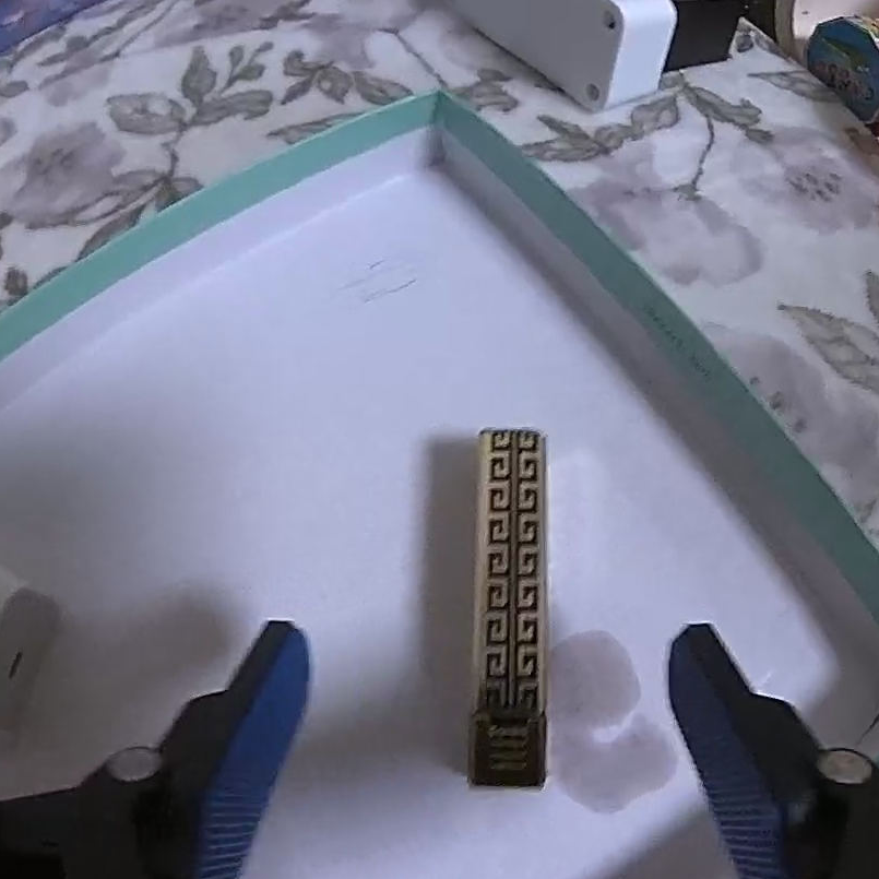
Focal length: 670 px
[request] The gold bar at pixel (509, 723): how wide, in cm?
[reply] Around 1.5 cm, I'd say.
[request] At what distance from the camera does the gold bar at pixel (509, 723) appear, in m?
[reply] Roughly 0.130 m.
